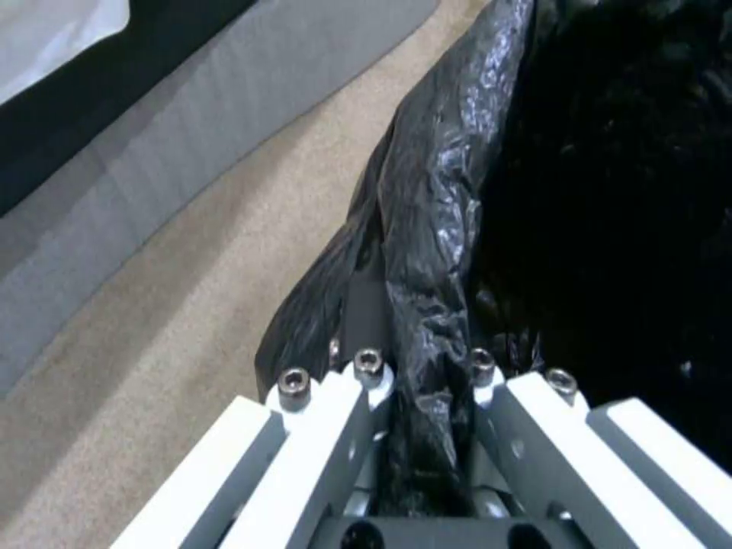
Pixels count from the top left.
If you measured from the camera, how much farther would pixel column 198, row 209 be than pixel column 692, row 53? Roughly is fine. ~0.42 meters
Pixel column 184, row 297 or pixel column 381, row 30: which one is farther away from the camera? pixel column 381, row 30
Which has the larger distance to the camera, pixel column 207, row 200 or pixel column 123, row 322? pixel column 207, row 200
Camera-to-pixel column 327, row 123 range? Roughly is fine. ~0.68 meters
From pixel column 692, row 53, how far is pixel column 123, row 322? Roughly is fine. ~0.58 meters
